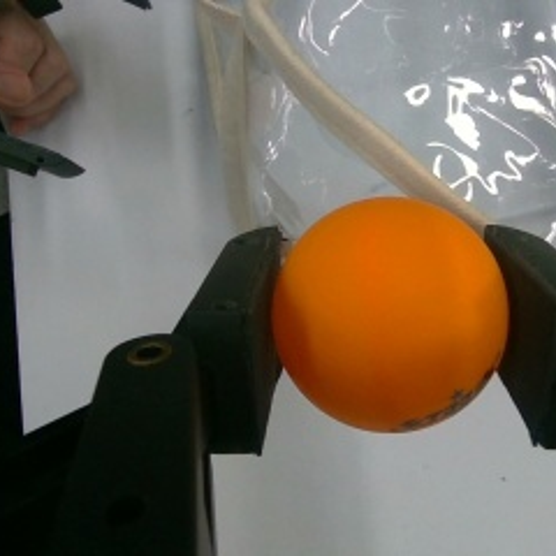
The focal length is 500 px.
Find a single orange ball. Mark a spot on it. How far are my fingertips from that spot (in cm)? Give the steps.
Where the fingertips would meet: pixel (386, 316), depth ≈ 11.2 cm
Single orange ball: pixel (390, 313), depth ≈ 8.4 cm
Ahead = object depth − fingertip depth = 8.4 − 11.2 = -2.8 cm
Right of the fingertips ≈ -0.1 cm
Down from the fingertips ≈ -0.2 cm
Straight-line distance = √(ahead² + right² + down²) = √((-2.8)² + (-0.1)² + (-0.2)²) = 2.8 cm
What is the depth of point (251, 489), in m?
0.30
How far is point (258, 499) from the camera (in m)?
0.30
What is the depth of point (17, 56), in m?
0.27
